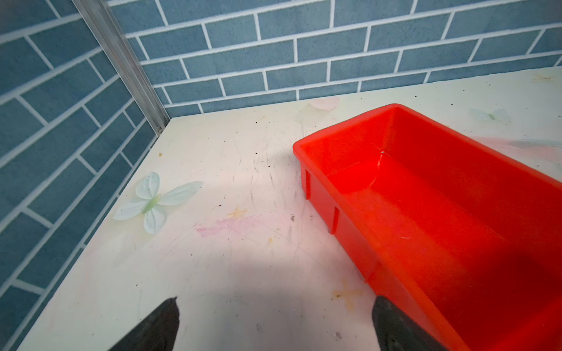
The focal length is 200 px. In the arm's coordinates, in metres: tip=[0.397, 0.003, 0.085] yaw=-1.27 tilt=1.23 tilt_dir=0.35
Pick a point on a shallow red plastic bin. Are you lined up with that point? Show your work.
Shallow red plastic bin: at (442, 216)
Going straight down, the gripper lands at: (286, 333)
Error right in the picture ~ 0.158 m
Error up in the picture ~ 0.083 m
Picture right, in the arm's axes = (cos(yaw), sin(yaw)) = (cos(-1.27), sin(-1.27)) = (0.296, -0.955)
Picture up, in the arm's axes = (-sin(yaw), cos(yaw)) = (0.955, 0.296)
Move = error right * picture right + error up * picture up = 0.158 * (0.296, -0.955) + 0.083 * (0.955, 0.296) = (0.126, -0.126) m
Goal = tip + move = (0.397, 0.003) + (0.126, -0.126) = (0.523, -0.123) m
Distance to move = sqrt(0.126**2 + (-0.126)**2) = 0.178 m
Lined up (within 0.02 m)? 0.178 >= 0.02, so no
